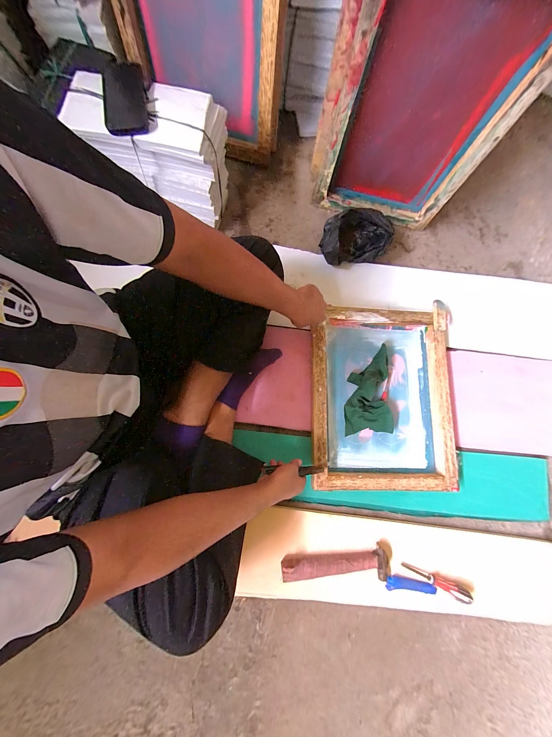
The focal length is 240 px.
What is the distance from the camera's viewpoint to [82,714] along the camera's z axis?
0.510m

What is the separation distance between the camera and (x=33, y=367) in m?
0.276

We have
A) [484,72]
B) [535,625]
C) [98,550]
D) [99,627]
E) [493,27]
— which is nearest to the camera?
[98,550]

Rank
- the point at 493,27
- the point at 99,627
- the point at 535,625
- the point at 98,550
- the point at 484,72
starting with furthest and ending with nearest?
the point at 535,625, the point at 99,627, the point at 484,72, the point at 493,27, the point at 98,550

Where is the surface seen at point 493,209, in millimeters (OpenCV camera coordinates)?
(699, -511, 776)

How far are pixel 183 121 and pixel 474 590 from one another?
4.108ft

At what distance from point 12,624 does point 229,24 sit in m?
1.090

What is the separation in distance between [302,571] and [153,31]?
4.474 ft

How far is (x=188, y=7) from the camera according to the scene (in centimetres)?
56.0

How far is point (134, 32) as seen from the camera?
23.20 inches

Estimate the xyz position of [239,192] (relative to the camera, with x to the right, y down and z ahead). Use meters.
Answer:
(-0.111, -0.542, 0.742)

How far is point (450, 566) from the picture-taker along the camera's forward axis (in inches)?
23.70

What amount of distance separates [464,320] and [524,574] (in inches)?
26.30

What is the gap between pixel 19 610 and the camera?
22.1 centimetres

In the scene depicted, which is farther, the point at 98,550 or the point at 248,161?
the point at 248,161

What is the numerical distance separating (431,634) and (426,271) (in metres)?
0.938

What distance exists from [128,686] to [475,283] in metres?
1.326

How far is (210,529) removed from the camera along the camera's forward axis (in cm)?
37.4

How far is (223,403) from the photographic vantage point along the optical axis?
0.585 m

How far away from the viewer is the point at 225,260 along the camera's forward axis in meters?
0.395

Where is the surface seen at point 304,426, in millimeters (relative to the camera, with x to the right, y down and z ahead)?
(74, 150, 631)

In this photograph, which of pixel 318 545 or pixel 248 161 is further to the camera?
pixel 248 161

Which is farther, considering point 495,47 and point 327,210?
point 327,210
